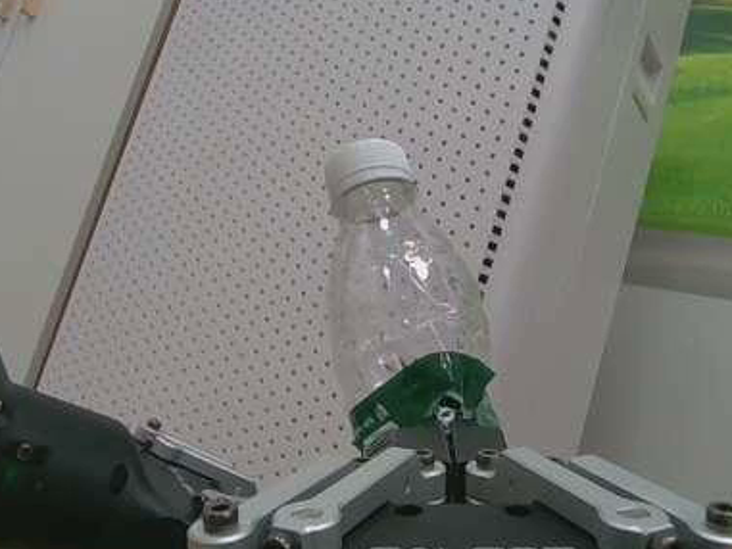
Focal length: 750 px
Which one is deeper in the image, the spot at pixel (731, 288) or the spot at pixel (162, 235)? Return JSON. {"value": "spot at pixel (731, 288)"}
Which one is deeper in the image, the spot at pixel (2, 538) or the spot at pixel (50, 135)? Return JSON. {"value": "spot at pixel (50, 135)"}
Which one is deeper in the image, the spot at pixel (702, 396) or the spot at pixel (2, 83)? Return JSON. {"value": "spot at pixel (2, 83)"}
I'd like the distance from the camera to the spot at pixel (675, 106). Answer in mm. Return JSON. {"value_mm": 1078}
